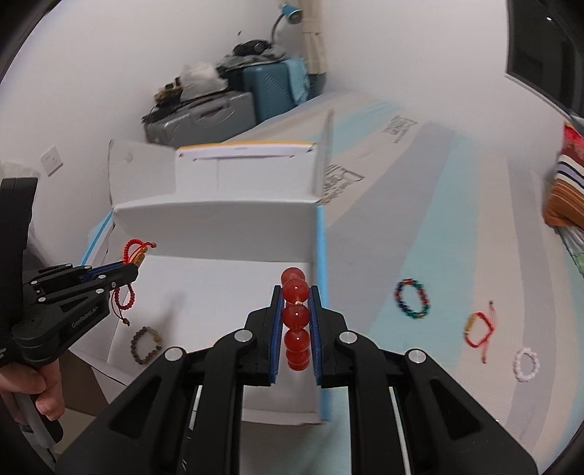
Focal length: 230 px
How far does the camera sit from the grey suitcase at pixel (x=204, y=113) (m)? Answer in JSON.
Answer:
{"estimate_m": 0.703}
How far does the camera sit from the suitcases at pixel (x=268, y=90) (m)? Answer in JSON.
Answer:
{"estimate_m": 0.856}
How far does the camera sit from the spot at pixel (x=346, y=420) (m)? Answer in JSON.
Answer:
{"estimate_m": 0.196}
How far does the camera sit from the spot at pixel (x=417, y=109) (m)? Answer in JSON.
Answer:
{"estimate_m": 0.875}
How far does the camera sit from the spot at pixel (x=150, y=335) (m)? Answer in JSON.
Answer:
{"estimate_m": 0.261}
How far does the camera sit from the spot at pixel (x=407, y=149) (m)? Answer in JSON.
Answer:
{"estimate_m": 0.680}
